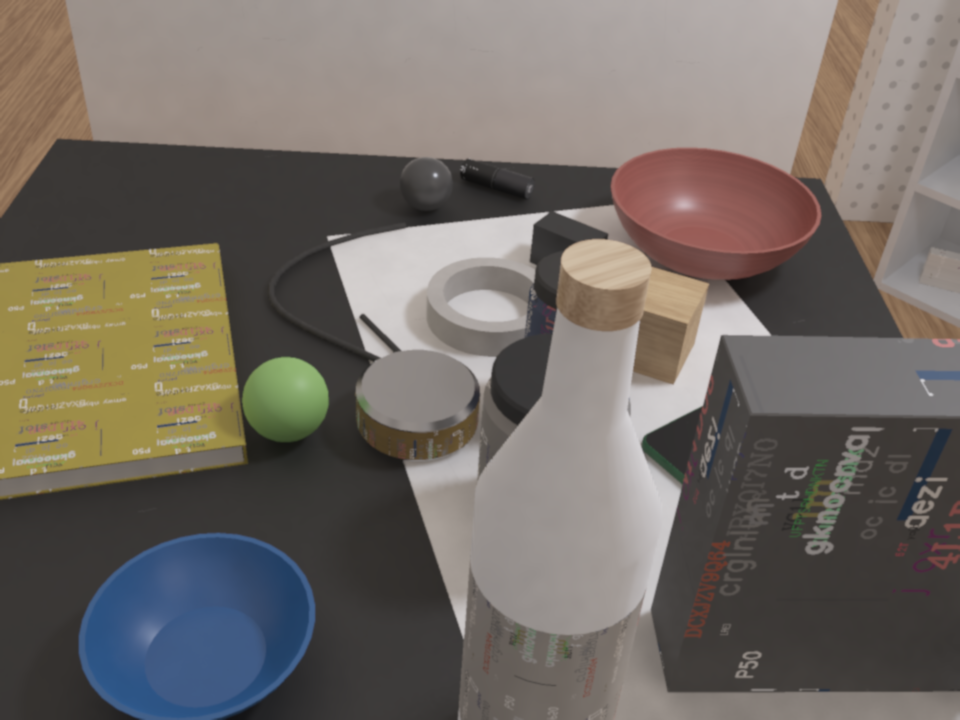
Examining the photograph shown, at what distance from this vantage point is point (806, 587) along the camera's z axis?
1.659 ft

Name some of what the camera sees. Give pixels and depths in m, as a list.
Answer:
- ball [285,399]: 0.659 m
- bowl [713,211]: 0.948 m

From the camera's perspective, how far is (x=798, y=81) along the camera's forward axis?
3.600ft

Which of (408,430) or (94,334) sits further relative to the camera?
(94,334)

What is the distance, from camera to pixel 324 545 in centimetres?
62.8

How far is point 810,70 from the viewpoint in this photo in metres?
1.090

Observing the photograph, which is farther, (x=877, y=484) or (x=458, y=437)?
(x=458, y=437)

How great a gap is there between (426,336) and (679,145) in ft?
1.615

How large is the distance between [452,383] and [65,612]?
278 mm

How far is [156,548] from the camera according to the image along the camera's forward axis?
575mm

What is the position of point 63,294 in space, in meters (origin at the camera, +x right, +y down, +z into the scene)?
(-0.319, -0.050, 0.783)

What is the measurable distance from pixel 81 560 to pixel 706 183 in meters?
0.632

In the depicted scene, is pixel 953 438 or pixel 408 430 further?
pixel 408 430

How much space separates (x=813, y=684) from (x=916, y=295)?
5.421ft

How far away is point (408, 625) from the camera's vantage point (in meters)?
0.585

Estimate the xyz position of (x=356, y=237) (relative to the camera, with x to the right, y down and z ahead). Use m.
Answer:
(-0.108, -0.107, 0.895)

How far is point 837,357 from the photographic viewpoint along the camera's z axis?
464 mm

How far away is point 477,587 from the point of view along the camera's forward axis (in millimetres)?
423
